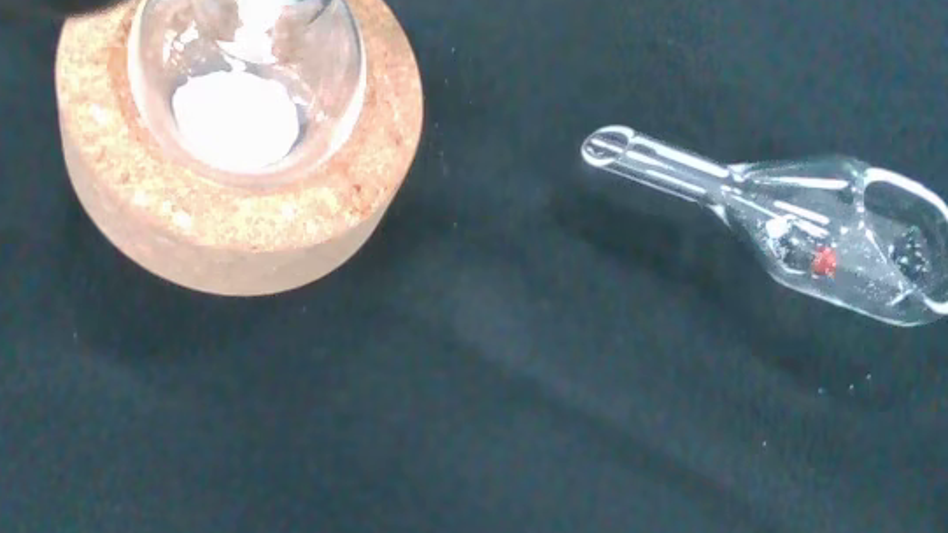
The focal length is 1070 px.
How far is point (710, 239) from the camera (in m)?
0.283
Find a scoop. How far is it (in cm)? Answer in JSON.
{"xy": [792, 225], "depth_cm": 27.1}
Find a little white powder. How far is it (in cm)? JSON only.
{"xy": [242, 111], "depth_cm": 22.4}
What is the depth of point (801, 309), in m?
0.284
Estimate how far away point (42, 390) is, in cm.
22.8
